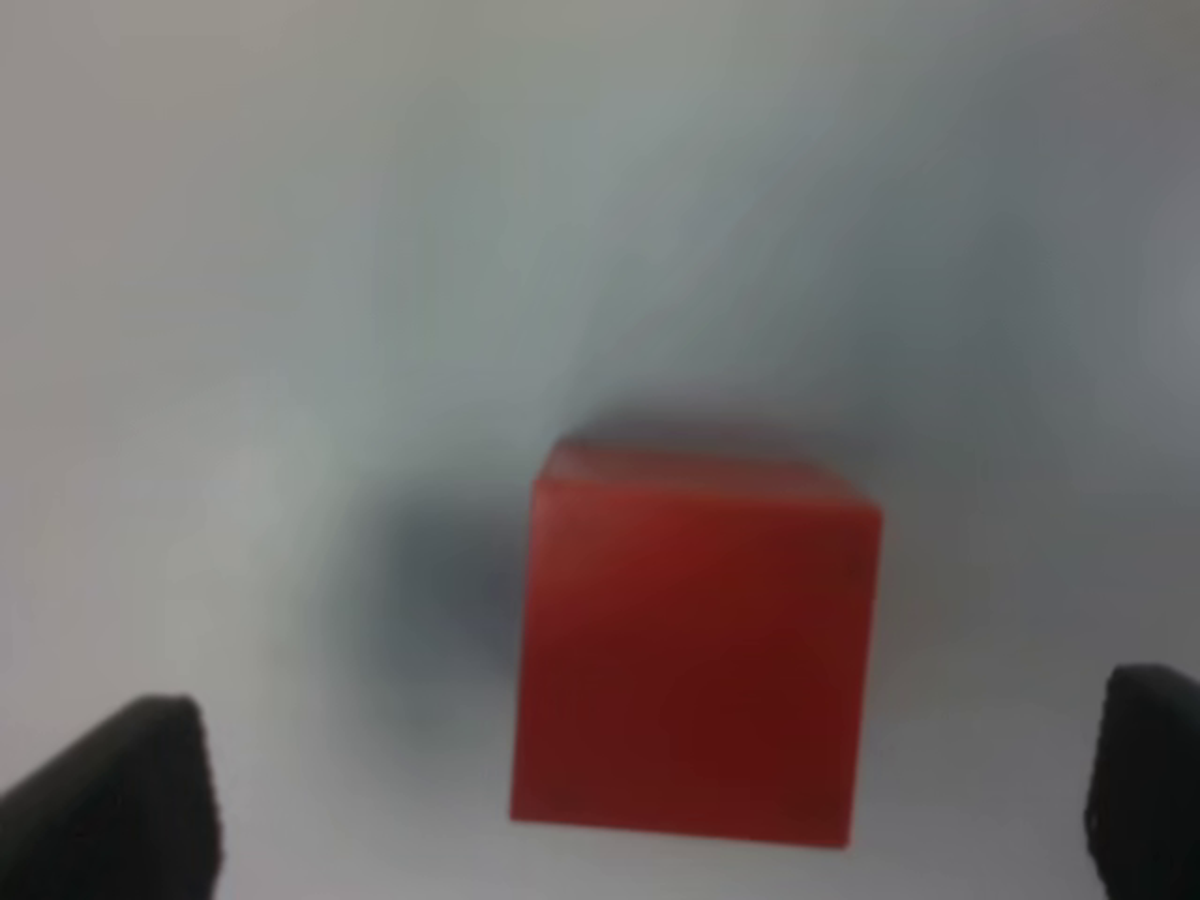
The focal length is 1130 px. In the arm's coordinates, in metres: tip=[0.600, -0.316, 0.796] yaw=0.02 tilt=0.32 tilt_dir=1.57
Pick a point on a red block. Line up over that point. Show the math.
Red block: at (694, 640)
Going straight down, the gripper lands at: (634, 709)
Gap right in the image: about 0.007 m
Gap up in the image: about 0.008 m
Image right, in the arm's axes = (cos(yaw), sin(yaw)) = (cos(0.02), sin(0.02)) = (1.000, 0.020)
Image up, in the arm's axes = (-sin(yaw), cos(yaw)) = (-0.020, 1.000)
Move = gap right * image right + gap up * image up = 0.007 * (1.000, 0.020) + 0.008 * (-0.020, 1.000) = (0.007, 0.008) m
Target = tip + move = (0.600, -0.316) + (0.007, 0.008) = (0.607, -0.308) m
Length of the move = sqrt(0.007^2 + 0.008^2) = 0.011 m
Lined up already (within 0.02 m)? 0.011 < 0.02, so yes
